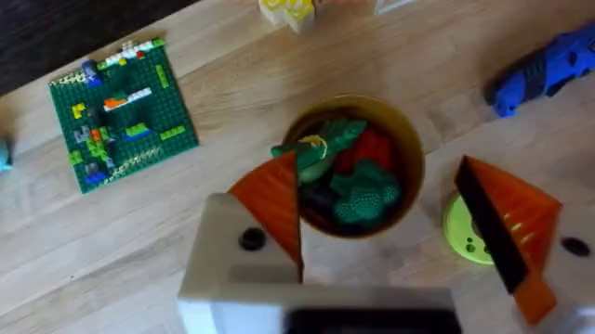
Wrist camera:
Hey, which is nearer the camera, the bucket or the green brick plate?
The bucket
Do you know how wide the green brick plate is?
About 168 mm
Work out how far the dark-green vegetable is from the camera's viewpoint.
About 366 mm
